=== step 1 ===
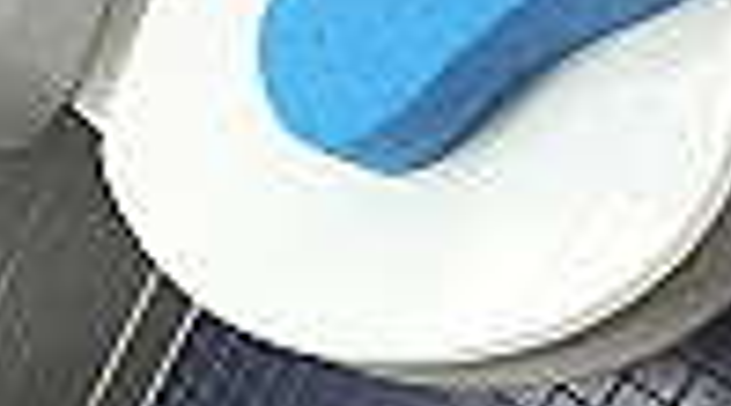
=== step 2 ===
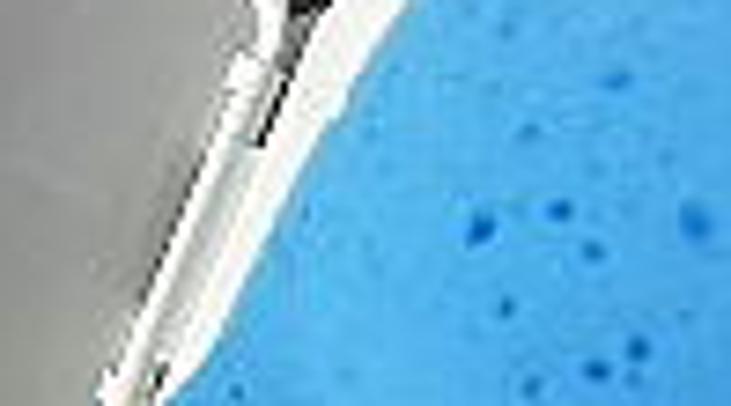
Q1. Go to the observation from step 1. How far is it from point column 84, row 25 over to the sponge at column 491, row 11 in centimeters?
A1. Looks like 40.5cm.

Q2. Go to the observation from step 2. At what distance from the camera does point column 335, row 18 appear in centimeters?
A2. Point column 335, row 18 sits about 32.8cm away.

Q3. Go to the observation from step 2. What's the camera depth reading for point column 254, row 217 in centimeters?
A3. Maybe 33.2cm.

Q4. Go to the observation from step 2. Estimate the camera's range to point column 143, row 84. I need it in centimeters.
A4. About 32.6cm.

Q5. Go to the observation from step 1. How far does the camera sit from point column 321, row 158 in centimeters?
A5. 39.0cm or so.

